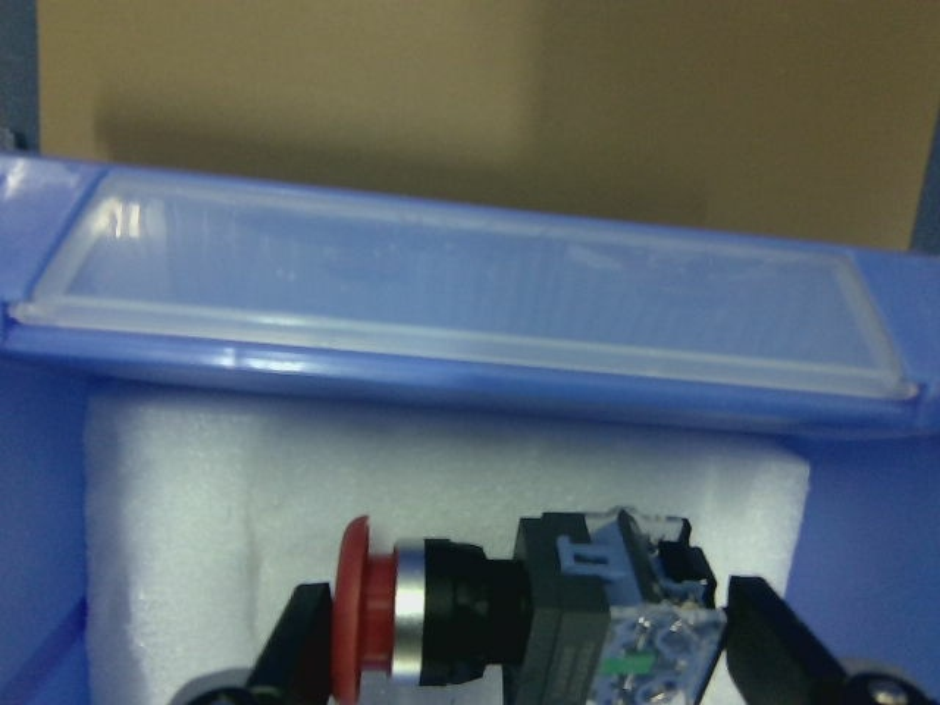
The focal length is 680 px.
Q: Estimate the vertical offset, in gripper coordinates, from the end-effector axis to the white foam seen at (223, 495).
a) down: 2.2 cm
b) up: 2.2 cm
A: b
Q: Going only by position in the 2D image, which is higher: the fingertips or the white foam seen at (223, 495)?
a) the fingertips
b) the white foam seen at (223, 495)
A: b
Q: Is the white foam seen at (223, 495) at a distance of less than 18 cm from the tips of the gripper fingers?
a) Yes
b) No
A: a
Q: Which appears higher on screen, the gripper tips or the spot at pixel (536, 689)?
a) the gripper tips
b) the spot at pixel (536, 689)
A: a
